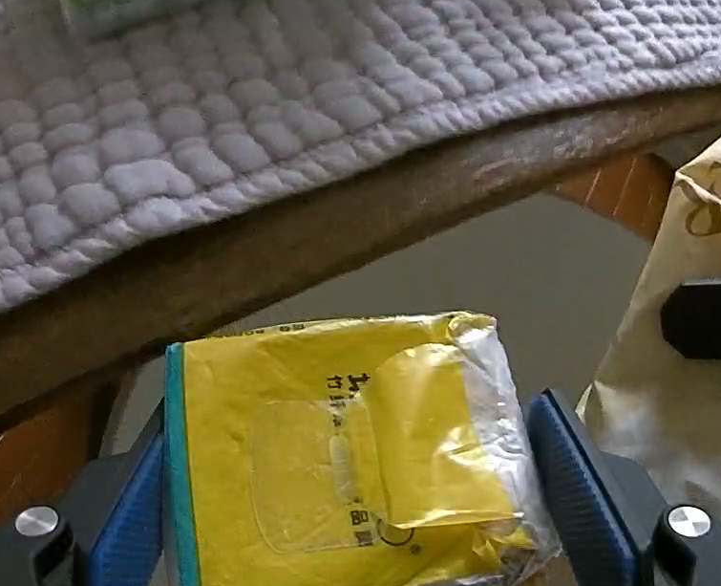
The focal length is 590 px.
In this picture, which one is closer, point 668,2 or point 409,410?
point 409,410

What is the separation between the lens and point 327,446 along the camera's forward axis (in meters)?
0.100

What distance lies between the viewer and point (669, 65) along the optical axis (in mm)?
173

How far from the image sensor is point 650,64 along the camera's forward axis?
170 millimetres

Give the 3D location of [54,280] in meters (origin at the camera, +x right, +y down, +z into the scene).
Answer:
(-0.066, -0.002, 0.115)

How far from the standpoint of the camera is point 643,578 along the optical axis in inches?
2.69

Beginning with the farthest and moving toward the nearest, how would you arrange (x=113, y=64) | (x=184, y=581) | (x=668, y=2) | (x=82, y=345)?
(x=668, y=2), (x=113, y=64), (x=82, y=345), (x=184, y=581)

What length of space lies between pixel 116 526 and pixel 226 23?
0.134 m

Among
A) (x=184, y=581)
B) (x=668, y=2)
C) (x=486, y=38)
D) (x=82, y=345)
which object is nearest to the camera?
(x=184, y=581)

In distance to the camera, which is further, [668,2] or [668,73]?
[668,2]

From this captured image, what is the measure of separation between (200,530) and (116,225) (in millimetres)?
68

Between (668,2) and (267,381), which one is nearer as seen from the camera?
(267,381)

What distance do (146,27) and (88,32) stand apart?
17mm

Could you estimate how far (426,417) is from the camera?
0.338 feet

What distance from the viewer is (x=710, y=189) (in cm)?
12.8

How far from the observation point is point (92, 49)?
0.468 feet

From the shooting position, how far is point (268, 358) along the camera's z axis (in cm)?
10.7

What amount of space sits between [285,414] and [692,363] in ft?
0.316

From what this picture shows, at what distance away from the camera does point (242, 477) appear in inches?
3.77

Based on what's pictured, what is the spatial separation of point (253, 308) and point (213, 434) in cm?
3.6

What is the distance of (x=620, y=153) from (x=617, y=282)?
0.285 feet

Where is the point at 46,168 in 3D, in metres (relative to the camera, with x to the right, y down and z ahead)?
(-0.076, -0.029, 0.126)

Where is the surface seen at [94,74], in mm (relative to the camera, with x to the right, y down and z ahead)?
(-71, -58, 139)
